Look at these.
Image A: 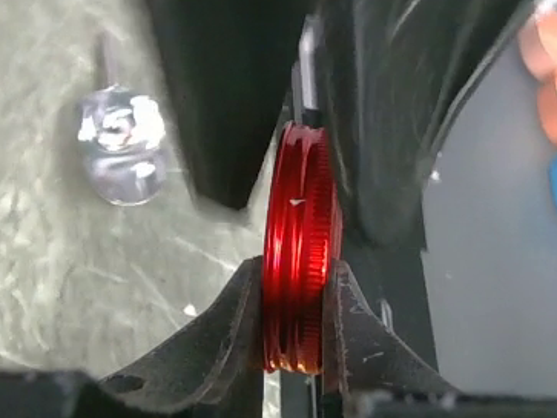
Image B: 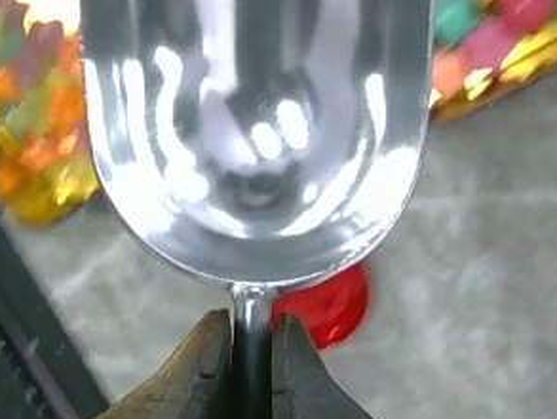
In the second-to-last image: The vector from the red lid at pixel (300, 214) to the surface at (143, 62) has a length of forty-four centimetres.
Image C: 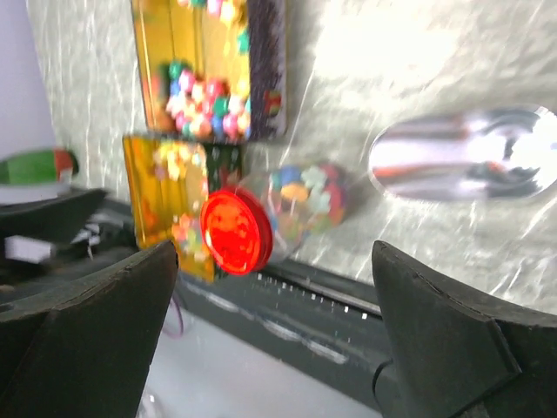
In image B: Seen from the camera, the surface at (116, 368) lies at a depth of forty centimetres.
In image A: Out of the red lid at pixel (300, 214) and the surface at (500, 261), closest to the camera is the red lid at pixel (300, 214).
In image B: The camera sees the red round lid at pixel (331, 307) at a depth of thirty-eight centimetres.
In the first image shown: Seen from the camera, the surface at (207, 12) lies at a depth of twelve centimetres.
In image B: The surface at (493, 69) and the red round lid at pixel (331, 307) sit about fourteen centimetres from each other.
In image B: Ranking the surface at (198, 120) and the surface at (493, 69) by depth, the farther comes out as the surface at (493, 69).
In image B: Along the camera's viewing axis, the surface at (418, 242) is thirty-seven centimetres out.
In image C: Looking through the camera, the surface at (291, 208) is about twenty-five centimetres away.
